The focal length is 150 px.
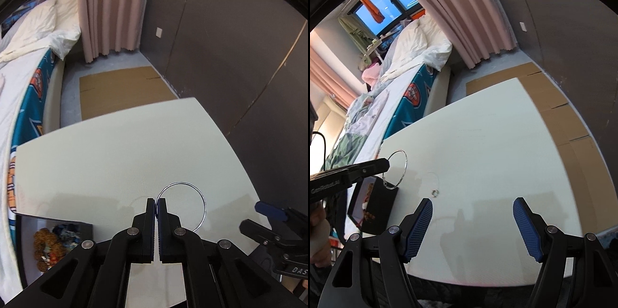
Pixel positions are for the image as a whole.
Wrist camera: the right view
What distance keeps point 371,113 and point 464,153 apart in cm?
82.8

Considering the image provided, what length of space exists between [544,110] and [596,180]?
1.604 ft

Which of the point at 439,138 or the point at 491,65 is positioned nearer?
the point at 439,138

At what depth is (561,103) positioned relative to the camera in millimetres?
701

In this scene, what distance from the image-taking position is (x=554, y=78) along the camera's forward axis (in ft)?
2.575

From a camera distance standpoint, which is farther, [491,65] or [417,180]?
[491,65]

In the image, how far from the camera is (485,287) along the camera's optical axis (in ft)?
0.384

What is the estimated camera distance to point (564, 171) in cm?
14.6

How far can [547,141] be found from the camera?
7.04 inches

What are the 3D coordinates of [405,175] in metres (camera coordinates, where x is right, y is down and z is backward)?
(-0.125, 0.045, -0.294)

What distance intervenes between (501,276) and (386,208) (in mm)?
243

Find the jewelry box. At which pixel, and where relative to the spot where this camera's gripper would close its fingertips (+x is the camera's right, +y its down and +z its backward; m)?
(380, 203), offset (-0.174, 0.050, -0.115)

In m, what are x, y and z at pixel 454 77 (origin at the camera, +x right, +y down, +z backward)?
(-0.111, -0.883, -1.515)

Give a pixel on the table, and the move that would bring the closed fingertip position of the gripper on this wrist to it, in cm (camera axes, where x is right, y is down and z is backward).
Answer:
(494, 142), offset (3.9, -6.3, -9.9)

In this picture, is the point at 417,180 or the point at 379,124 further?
the point at 379,124

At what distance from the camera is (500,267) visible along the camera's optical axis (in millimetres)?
125

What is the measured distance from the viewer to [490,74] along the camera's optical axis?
1220 millimetres

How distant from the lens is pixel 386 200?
25.4 centimetres

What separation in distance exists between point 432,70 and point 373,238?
1.232 m
